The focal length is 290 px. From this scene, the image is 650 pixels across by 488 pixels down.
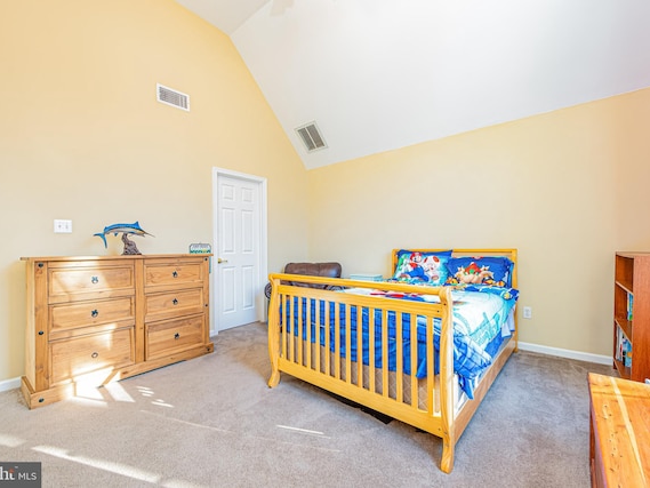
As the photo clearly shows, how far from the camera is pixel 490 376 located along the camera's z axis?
200 centimetres

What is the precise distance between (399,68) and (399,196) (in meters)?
1.41

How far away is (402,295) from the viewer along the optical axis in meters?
2.37

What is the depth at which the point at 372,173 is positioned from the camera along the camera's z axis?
3977mm

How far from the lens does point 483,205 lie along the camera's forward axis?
3.05 meters

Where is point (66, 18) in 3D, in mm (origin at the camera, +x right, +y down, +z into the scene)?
(-2152, -1878, 2462)

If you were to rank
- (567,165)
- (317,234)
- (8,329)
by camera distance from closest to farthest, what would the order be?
(8,329)
(567,165)
(317,234)

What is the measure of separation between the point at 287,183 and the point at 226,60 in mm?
1695

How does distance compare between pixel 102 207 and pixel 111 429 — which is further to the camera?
pixel 102 207

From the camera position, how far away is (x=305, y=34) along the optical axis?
3.16m

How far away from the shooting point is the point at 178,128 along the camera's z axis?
316 cm

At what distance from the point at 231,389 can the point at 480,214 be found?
287 cm

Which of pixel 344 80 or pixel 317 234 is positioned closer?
pixel 344 80

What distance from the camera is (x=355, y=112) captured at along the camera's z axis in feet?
11.9

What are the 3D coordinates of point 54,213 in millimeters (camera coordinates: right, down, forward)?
(-2197, -251, 2398)

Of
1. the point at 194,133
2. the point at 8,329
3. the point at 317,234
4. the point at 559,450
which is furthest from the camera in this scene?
the point at 317,234

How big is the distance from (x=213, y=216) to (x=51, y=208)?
1.41m

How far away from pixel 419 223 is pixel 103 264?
10.3 feet

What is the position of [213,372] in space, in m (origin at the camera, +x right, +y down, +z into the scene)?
(-0.95, 1.08, 2.48)

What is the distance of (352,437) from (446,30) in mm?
3223

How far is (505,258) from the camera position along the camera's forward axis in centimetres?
279

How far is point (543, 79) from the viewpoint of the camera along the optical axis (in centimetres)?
256

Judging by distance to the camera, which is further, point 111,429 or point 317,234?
point 317,234
